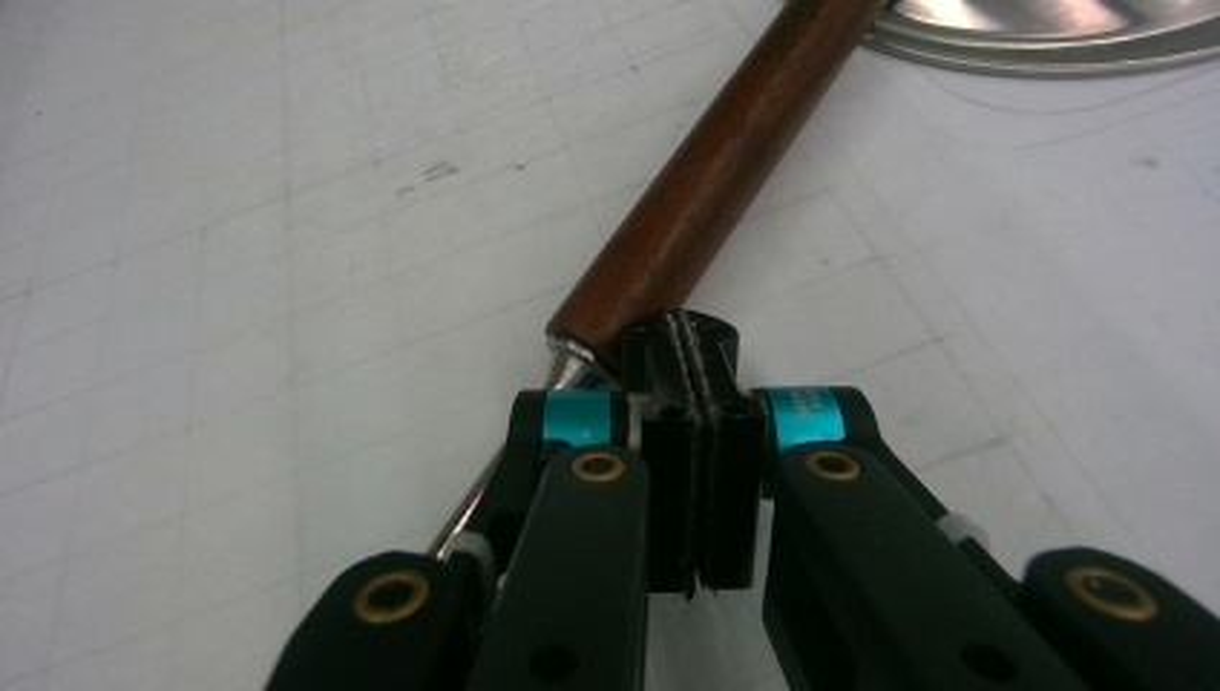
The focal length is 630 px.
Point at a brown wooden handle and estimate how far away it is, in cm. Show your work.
Position in the image: (643, 277)
Edge pixels: (684, 144), (753, 196)
Size in pixels = √((753 − 684)² + (196 − 144)²) = 86 px
Real size ≈ 1.4 cm
Distance = focal length × real size / size in pixels = 630 × 1.4 / 86 = 10.3 cm
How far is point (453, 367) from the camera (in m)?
0.122
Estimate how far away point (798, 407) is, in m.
0.079
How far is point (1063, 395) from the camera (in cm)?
9.7
